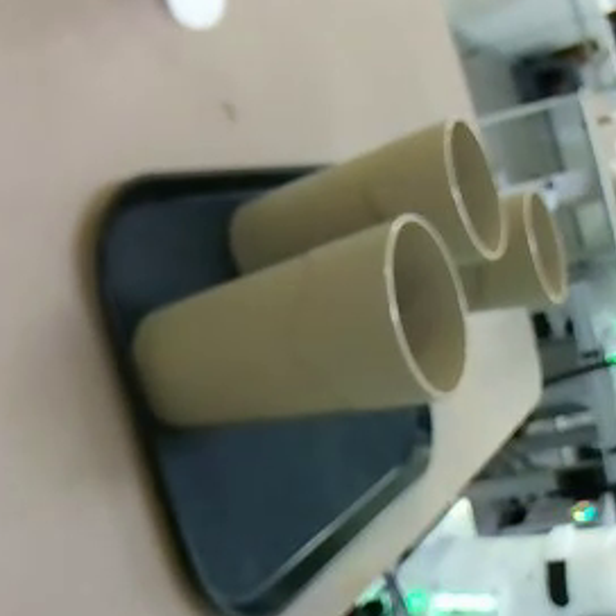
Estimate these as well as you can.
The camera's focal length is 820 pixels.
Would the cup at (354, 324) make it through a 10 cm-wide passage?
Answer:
Yes.
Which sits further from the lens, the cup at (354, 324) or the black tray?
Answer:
The black tray.
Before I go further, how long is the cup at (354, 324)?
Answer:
16.8 cm.
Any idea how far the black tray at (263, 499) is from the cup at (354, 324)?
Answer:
19.3 cm.
